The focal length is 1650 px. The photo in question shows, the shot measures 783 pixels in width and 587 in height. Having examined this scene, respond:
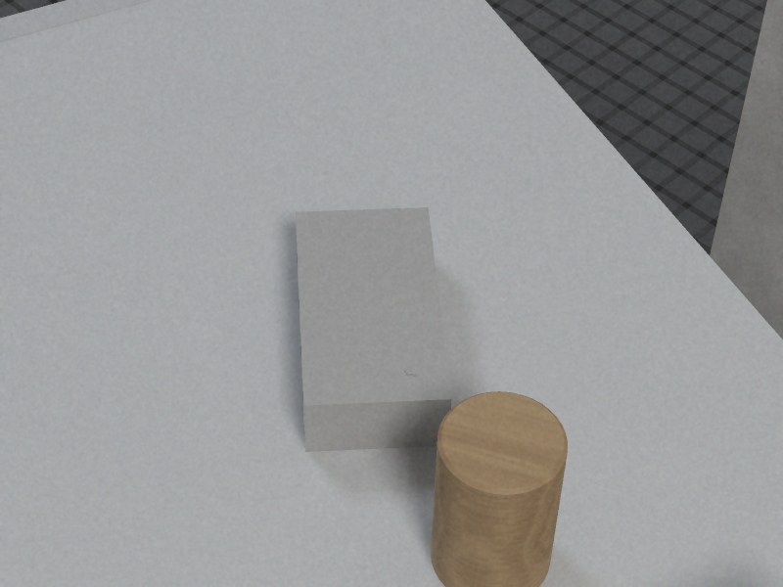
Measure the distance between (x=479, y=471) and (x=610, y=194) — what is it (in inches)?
4.93

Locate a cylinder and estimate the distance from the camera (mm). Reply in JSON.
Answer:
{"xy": [496, 491], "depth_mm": 295}

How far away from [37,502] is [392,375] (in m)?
0.077

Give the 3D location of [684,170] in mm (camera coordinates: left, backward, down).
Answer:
(-380, -2144, -159)

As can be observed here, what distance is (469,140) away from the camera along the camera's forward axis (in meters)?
0.416

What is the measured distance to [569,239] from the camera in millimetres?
392

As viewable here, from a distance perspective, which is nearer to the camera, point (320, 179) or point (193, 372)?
point (193, 372)

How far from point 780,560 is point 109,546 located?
13.4cm

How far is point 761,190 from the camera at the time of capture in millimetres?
1014

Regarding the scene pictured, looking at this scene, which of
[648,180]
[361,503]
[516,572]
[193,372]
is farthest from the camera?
[648,180]

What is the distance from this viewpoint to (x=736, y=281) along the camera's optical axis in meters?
1.075

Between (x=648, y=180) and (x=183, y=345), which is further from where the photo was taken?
(x=648, y=180)

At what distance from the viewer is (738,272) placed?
42.08 inches

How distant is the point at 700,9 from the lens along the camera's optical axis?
2.379 meters

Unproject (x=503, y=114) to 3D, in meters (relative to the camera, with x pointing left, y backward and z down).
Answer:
(-0.029, -0.423, -0.046)

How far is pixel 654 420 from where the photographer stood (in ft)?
1.165

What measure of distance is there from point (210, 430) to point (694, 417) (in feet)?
0.340

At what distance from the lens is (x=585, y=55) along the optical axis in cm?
230.3
